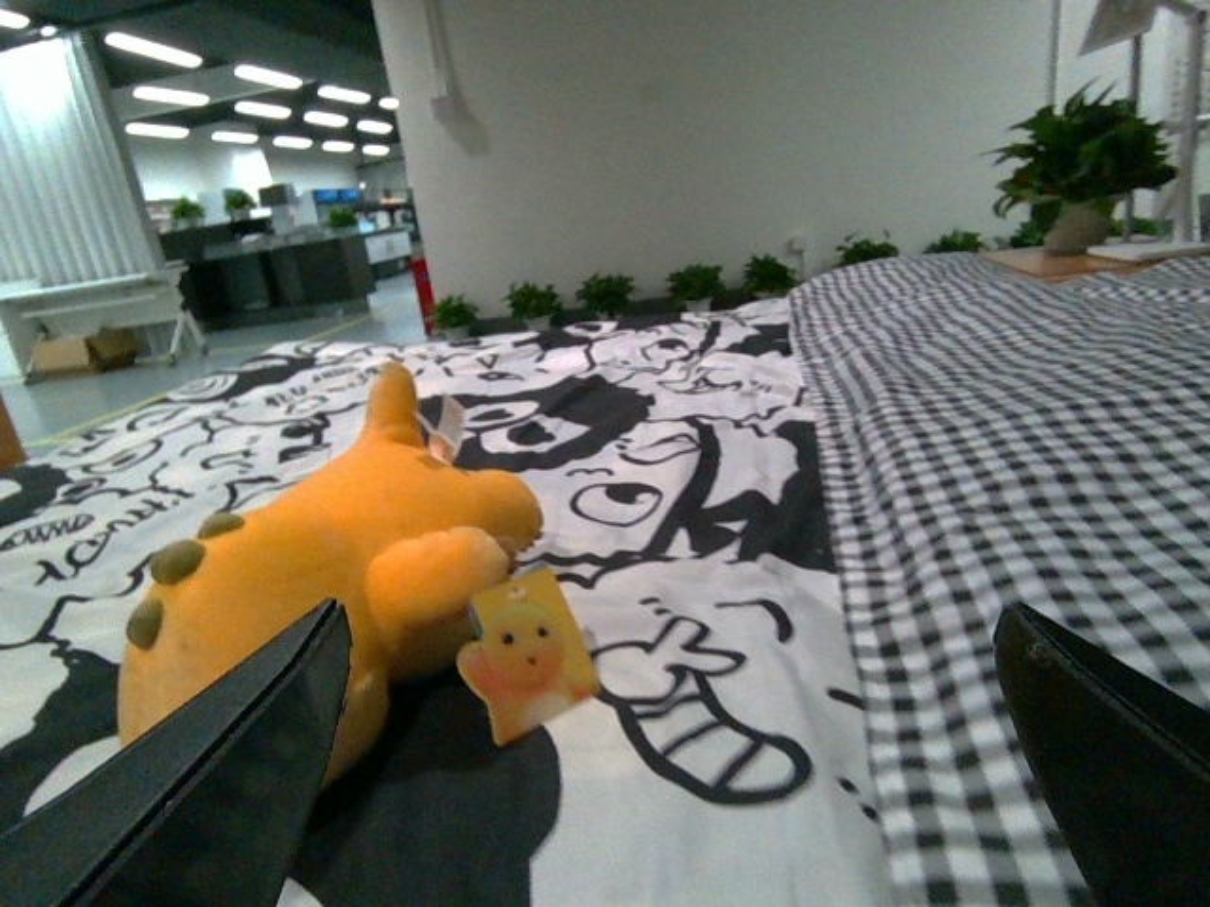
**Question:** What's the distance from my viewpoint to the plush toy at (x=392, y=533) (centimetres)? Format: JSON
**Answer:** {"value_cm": 34.3}

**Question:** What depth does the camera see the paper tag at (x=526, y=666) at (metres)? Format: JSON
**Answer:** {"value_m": 0.330}

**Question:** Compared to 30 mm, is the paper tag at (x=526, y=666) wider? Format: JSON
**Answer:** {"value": true}

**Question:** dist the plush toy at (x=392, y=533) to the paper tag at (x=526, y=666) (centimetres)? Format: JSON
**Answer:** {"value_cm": 8.5}

